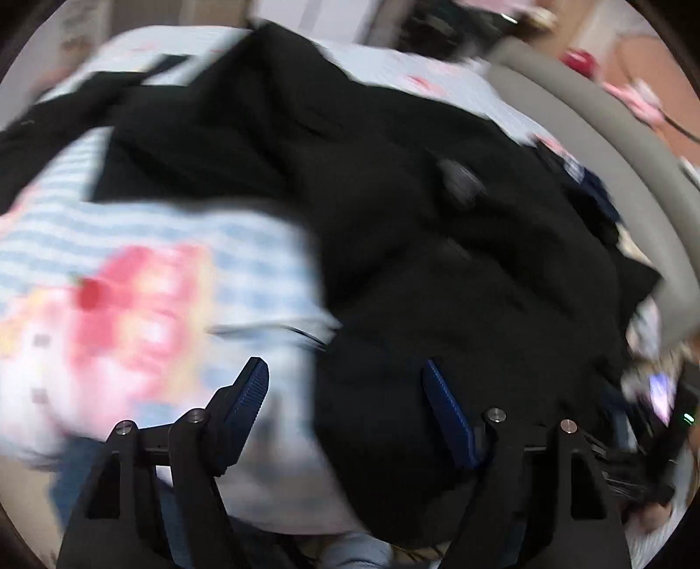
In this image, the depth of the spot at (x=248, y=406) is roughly 95mm.
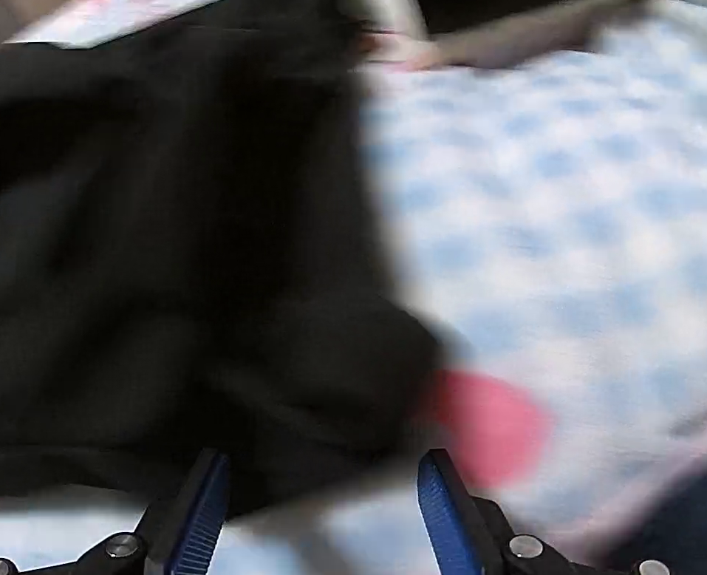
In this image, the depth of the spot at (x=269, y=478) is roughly 134mm.
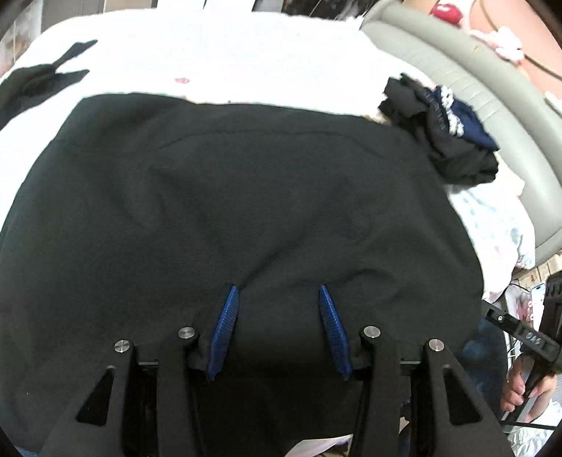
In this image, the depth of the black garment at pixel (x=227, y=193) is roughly 152mm.
